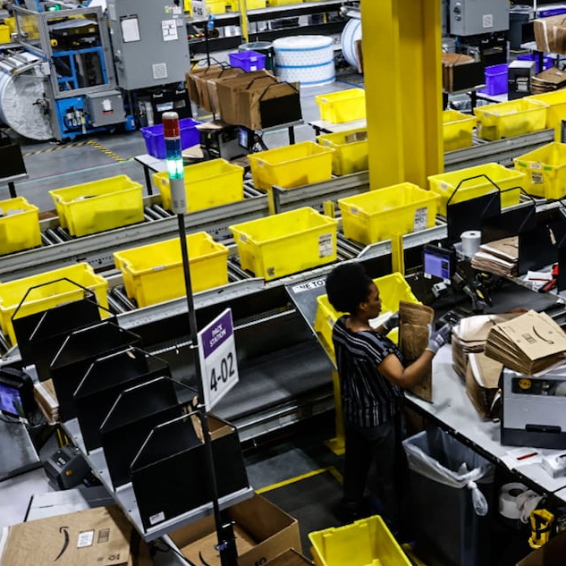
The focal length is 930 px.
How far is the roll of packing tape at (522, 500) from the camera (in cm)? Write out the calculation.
Endpoints: (500, 489), (537, 508)
True span ≈ 24.3 cm
Span in the image = √((537 - 500)² + (508 - 489)²) = 42 px
Distance from the camera = focal length × true span / span in the image = 930 × 24.3 / 42 = 538.1 cm
